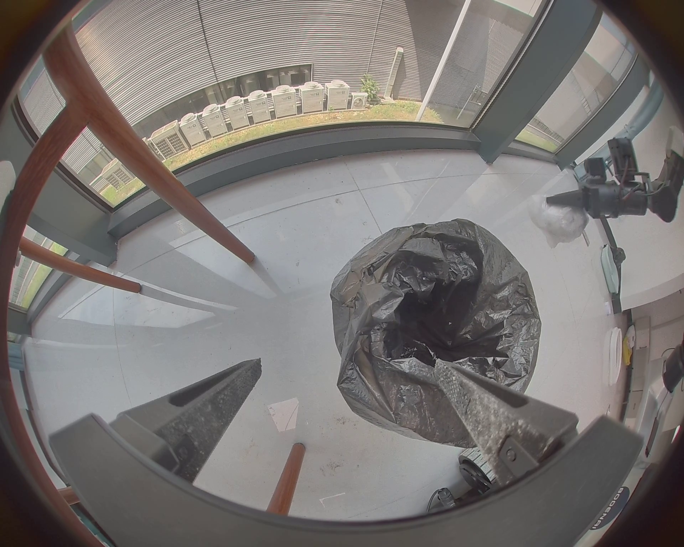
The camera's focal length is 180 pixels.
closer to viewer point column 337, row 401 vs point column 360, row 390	point column 360, row 390
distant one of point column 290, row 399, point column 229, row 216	point column 229, row 216
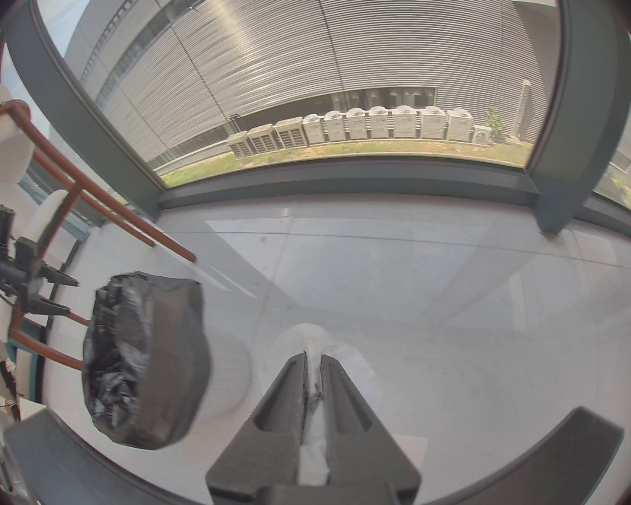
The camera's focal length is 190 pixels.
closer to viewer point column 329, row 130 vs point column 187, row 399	point column 187, row 399
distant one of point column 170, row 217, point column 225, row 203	point column 170, row 217
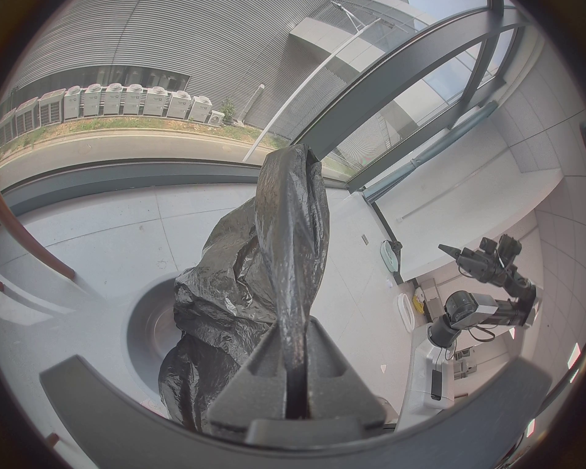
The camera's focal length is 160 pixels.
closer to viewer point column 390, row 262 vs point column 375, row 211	point column 390, row 262
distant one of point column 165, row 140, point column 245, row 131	point column 245, row 131
